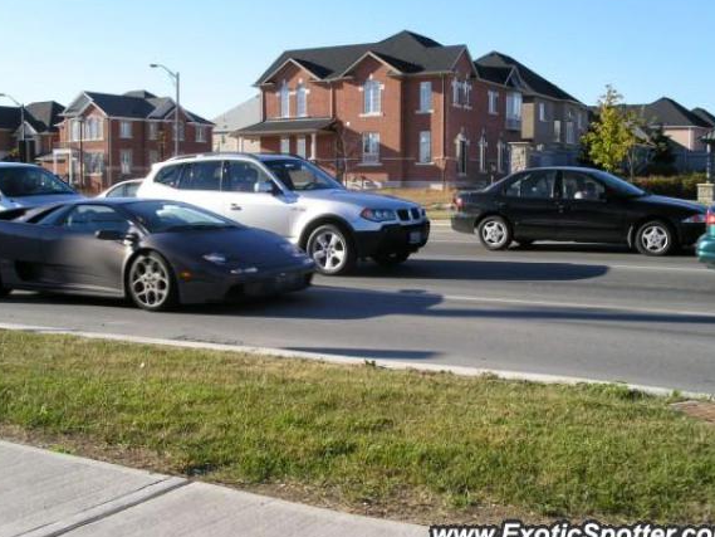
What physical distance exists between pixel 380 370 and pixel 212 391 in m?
1.46

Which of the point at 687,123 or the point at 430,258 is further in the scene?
the point at 687,123

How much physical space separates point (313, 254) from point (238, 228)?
252cm

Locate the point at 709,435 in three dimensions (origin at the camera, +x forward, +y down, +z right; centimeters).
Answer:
(512, 92, 194)

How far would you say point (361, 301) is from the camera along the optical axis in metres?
11.3

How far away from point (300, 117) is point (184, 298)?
162ft

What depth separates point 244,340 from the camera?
8.87 metres

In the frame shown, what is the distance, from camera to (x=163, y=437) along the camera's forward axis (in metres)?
5.25

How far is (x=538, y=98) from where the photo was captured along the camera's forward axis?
68.5 m

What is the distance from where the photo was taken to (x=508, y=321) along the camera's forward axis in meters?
9.84

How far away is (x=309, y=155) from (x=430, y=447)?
54446 mm

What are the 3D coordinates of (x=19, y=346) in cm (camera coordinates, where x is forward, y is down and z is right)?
(797, 67, -293)

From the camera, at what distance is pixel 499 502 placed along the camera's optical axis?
14.0ft

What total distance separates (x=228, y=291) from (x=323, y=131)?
47.4 metres

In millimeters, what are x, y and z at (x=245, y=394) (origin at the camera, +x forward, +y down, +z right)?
(6070, 825, -735)

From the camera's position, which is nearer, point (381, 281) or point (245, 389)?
point (245, 389)

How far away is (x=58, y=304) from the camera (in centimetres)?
1133

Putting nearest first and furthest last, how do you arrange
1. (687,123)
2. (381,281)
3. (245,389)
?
(245,389), (381,281), (687,123)

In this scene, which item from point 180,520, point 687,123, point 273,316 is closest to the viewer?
point 180,520

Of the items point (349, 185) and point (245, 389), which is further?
point (349, 185)

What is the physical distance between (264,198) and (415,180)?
42.2 m

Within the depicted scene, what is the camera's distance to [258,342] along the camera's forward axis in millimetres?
8743

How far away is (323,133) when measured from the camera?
188 ft
